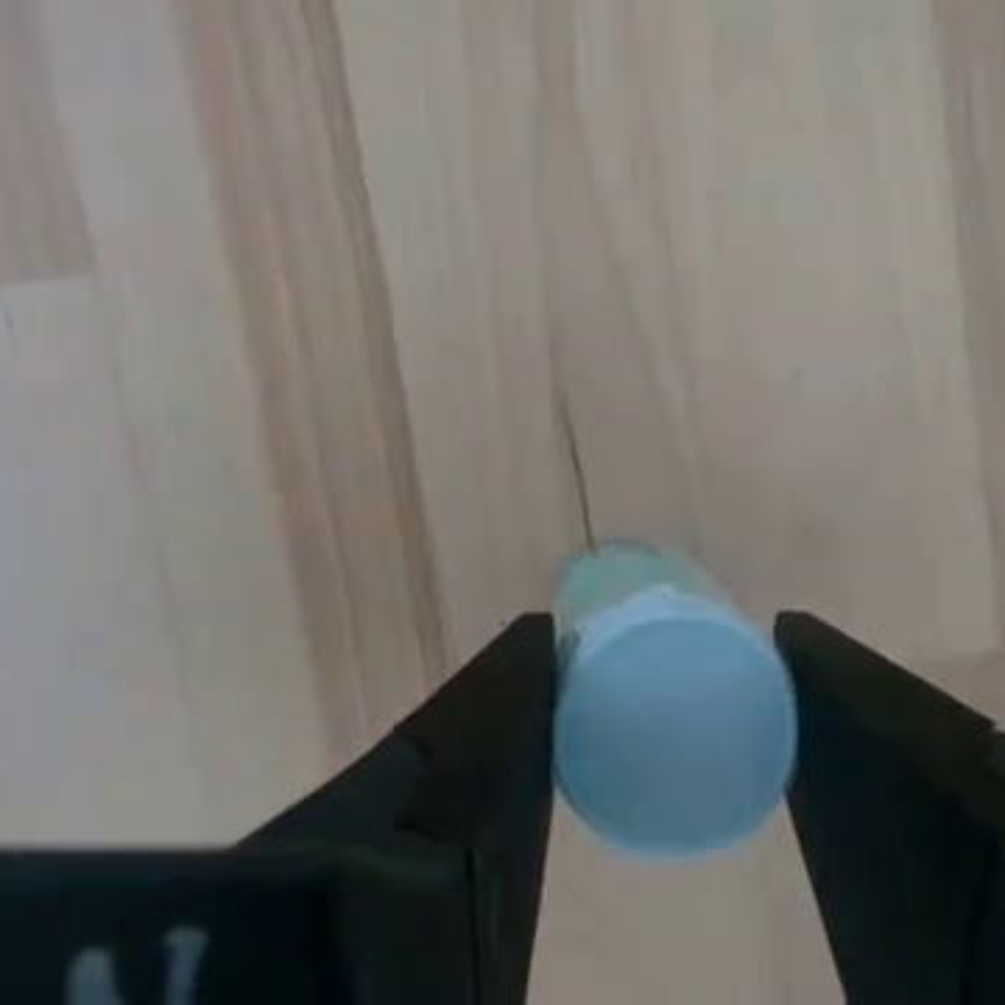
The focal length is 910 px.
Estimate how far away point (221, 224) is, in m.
0.149
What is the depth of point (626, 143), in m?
0.147
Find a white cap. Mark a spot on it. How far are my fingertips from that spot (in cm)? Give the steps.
Where the fingertips would meet: pixel (683, 657), depth: about 10.9 cm
White cap: pixel (679, 724), depth: about 9.3 cm
Forward = object depth - fingertip depth = 9.3 - 10.9 = -1.6 cm
Right of the fingertips: about -0.2 cm
Down from the fingertips: about 0.4 cm
Straight-line distance = sqrt(forward^2 + right^2 + down^2) = sqrt((-1.6)^2 + (-0.2)^2 + 0.4^2) = 1.7 cm
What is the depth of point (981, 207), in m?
0.148
